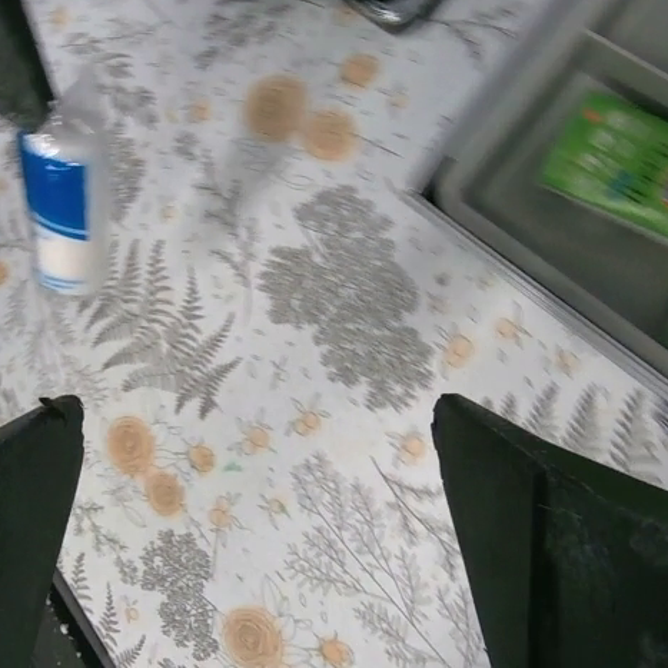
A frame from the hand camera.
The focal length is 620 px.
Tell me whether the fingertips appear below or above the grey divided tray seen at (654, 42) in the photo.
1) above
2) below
2
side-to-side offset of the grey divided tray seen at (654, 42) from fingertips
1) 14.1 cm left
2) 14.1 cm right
2
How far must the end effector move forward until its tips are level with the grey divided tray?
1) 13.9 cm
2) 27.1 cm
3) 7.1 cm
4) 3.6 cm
1
